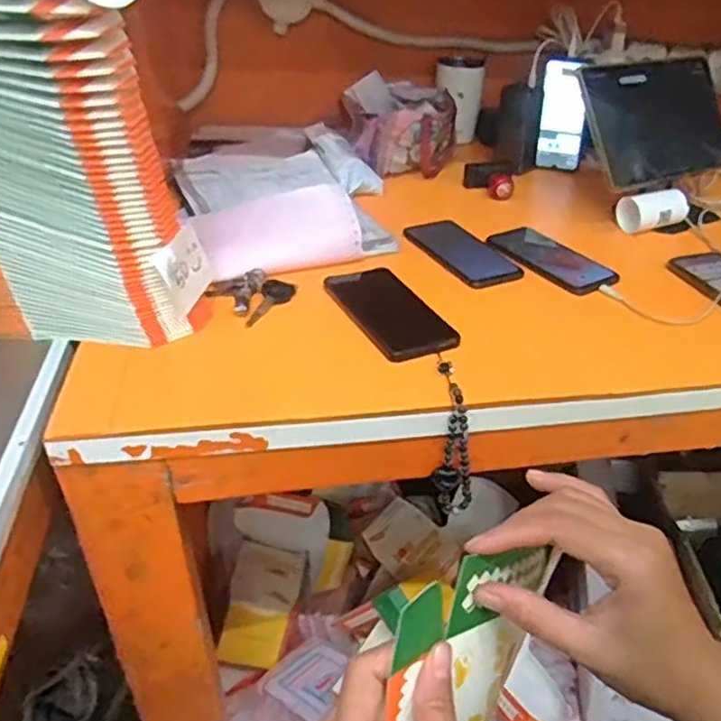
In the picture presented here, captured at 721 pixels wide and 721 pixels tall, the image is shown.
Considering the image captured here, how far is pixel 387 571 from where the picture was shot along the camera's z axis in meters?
1.170

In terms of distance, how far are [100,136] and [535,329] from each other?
1.447ft

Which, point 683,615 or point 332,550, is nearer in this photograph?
point 683,615

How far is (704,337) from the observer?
0.669 metres

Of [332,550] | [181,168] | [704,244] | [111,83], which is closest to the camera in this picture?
[111,83]

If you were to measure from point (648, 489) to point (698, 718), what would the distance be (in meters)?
0.948

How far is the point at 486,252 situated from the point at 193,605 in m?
0.495

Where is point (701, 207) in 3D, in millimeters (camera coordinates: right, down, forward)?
(511, -228, 962)

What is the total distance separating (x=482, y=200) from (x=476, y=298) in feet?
0.906

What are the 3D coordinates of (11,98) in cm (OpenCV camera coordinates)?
(-24.1, -18.5, 52.9)

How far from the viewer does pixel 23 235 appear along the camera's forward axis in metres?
0.601

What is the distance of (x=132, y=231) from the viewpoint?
0.598m

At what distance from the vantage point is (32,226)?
1.948ft

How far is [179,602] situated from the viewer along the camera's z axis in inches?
26.32

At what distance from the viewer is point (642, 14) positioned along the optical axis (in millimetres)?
1469

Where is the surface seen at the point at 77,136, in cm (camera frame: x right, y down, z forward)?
(-20.3, -16.5, 54.2)

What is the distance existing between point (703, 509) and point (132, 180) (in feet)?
3.493

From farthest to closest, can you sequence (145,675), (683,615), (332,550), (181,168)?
(332,550)
(181,168)
(145,675)
(683,615)

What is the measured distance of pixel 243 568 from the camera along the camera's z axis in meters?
1.132

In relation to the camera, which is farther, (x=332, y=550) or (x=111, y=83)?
(x=332, y=550)

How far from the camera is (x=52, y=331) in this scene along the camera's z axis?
2.165 feet

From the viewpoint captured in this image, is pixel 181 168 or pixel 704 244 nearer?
pixel 704 244

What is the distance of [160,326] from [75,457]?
0.460ft
